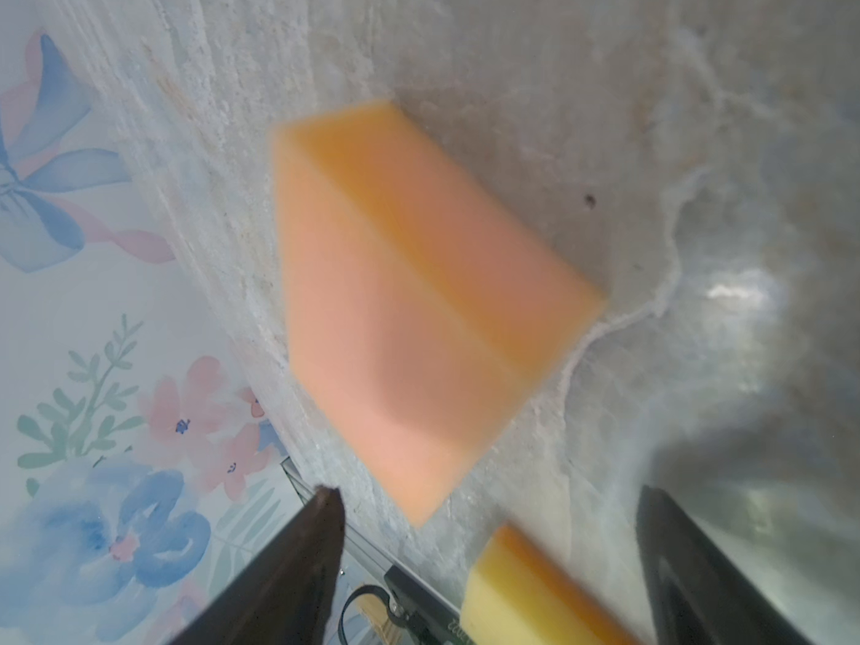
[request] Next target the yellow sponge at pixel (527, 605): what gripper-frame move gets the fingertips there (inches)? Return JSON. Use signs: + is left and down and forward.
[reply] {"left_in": -0.6, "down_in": 2.7, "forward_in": 0.6}
